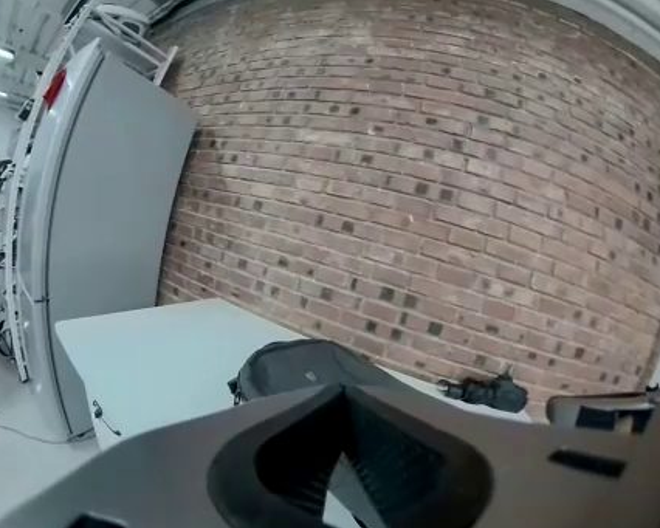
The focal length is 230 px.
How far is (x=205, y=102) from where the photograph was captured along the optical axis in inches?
38.17

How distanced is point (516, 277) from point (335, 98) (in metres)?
0.880

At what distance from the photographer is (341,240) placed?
0.768m

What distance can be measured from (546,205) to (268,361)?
0.887 metres

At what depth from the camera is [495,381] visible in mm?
568

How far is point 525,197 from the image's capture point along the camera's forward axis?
59.0 cm

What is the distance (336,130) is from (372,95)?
7.40 inches

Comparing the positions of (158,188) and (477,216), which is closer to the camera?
(477,216)

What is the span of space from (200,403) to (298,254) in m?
0.551

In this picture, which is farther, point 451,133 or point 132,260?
point 132,260

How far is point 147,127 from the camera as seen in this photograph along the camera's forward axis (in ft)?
2.270

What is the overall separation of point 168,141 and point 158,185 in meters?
0.184

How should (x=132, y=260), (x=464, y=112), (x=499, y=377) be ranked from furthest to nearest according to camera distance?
(x=132, y=260)
(x=464, y=112)
(x=499, y=377)

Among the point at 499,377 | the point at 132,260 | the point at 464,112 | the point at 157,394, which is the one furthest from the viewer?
the point at 132,260

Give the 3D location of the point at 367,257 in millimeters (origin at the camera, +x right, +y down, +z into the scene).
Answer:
(121, -20, 742)

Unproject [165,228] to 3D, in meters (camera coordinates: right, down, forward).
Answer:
(-0.740, -0.163, 0.928)

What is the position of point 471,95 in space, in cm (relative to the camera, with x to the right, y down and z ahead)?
(48.2, -58.6, 62.9)

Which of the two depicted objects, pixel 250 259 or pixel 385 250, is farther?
pixel 250 259

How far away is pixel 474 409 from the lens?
54.1cm

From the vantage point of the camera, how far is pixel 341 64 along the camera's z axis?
76.4 centimetres

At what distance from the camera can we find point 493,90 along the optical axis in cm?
60.4

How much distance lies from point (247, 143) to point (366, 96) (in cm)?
50.4

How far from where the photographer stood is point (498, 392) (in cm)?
54.0
